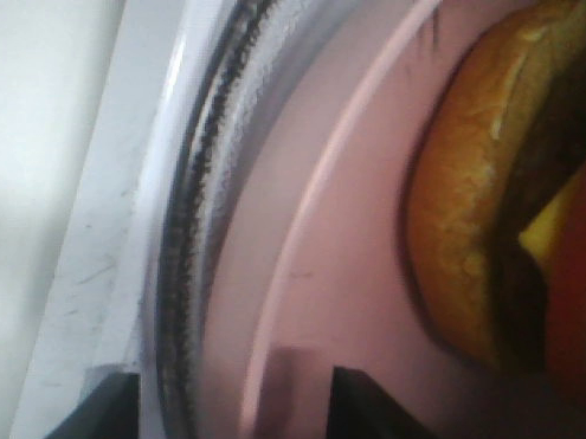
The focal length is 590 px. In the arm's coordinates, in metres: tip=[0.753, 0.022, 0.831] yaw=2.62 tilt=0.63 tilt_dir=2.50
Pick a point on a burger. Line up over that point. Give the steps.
Burger: at (509, 207)
Going straight down, the gripper lands at: (203, 386)
Gap right in the picture ≈ 0.072 m
Gap up in the picture ≈ 0.032 m
Picture right, in the arm's axes = (cos(yaw), sin(yaw)) = (cos(2.62), sin(2.62)) = (-0.867, 0.498)
Picture up, in the arm's axes = (-sin(yaw), cos(yaw)) = (-0.498, -0.867)
Move = gap right · picture right + gap up · picture up = 0.072 · (-0.867, 0.498) + 0.032 · (-0.498, -0.867) = (-0.078, 0.008) m
New position = tip + move = (0.753, 0.022) + (-0.078, 0.008) = (0.675, 0.030) m
Distance to move = √((-0.078)² + 0.008²) = 0.078 m
Lined up before the move (within 0.02 m)? 0.078 ≥ 0.02, so no
